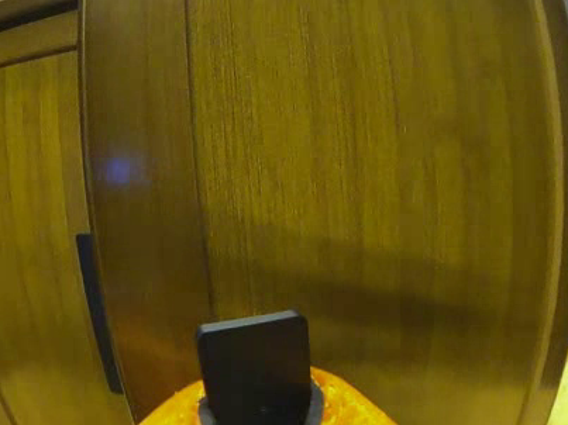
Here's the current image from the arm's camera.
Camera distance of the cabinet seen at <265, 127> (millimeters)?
150
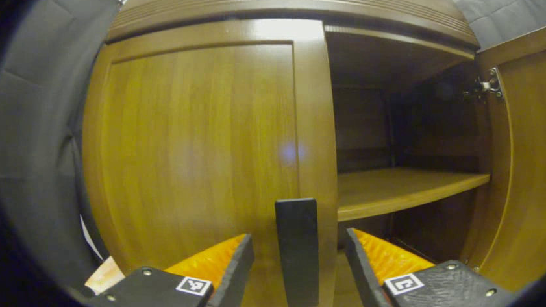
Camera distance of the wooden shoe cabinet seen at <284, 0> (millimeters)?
179
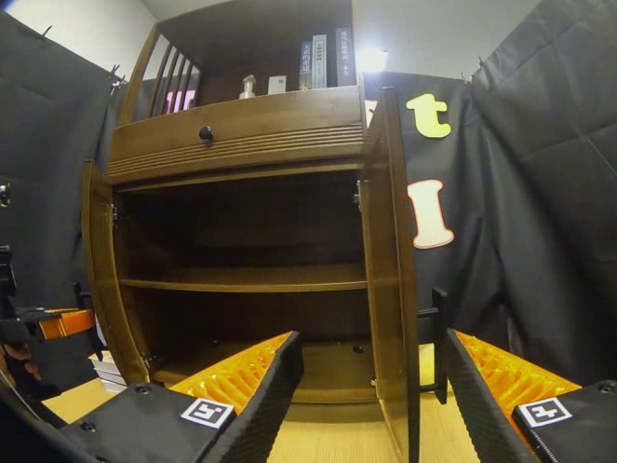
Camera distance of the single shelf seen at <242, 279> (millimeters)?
568
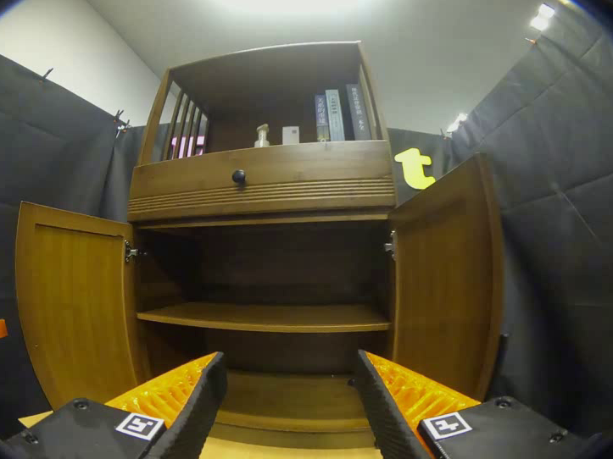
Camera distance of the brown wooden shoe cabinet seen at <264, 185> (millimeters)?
494
